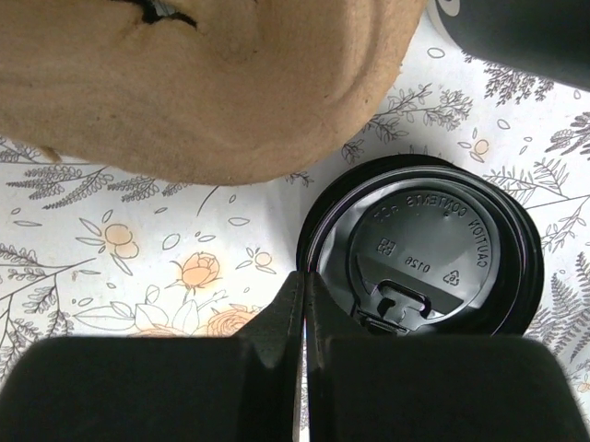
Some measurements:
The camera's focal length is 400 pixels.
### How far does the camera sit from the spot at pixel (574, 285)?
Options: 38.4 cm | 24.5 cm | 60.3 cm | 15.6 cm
24.5 cm

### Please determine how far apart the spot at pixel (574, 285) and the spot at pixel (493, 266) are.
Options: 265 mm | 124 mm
124 mm

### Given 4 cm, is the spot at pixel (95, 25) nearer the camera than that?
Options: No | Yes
No

